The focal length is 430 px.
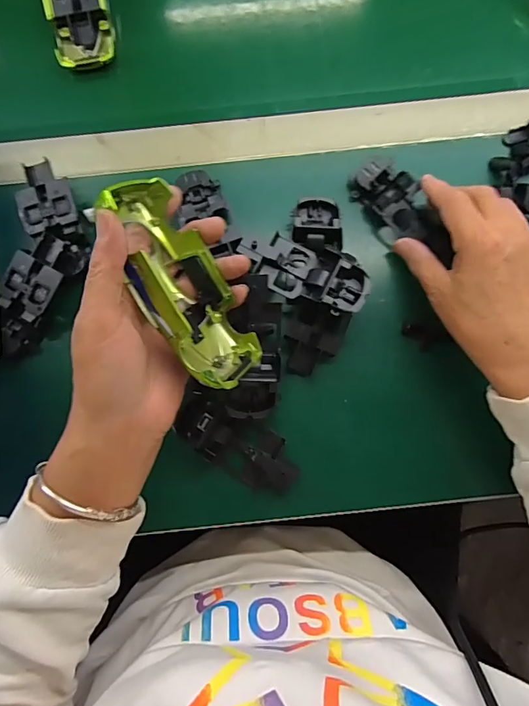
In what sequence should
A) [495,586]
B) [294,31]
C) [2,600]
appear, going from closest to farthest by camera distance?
1. [2,600]
2. [294,31]
3. [495,586]

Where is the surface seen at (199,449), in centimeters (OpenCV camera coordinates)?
(-4.9, 7.0, 32.5)

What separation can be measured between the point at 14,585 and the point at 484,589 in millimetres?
888

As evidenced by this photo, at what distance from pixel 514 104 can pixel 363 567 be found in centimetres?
42.5

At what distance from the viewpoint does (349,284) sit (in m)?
0.333

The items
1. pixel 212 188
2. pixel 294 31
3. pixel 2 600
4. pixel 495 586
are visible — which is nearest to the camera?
pixel 2 600

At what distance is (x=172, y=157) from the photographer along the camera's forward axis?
37.4 cm

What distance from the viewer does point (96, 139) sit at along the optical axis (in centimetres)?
37.2

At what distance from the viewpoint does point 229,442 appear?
0.342 m

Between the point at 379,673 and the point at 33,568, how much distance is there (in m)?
0.196

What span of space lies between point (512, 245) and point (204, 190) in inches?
9.20

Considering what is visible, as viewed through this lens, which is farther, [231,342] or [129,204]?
[231,342]

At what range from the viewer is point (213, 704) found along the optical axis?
219 millimetres

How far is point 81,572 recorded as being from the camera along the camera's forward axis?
0.259m

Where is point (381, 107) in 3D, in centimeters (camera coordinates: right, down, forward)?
(10.4, -21.9, 37.6)

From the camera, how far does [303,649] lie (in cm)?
25.9

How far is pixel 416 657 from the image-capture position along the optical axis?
0.849 feet

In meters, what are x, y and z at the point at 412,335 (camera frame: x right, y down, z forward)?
(0.121, -0.016, 0.361)

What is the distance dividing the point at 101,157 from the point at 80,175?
0.027 m

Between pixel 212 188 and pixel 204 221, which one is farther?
pixel 212 188

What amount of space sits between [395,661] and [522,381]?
0.590 feet

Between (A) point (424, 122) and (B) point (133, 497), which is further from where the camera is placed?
(A) point (424, 122)

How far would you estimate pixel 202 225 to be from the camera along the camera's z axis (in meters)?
0.264
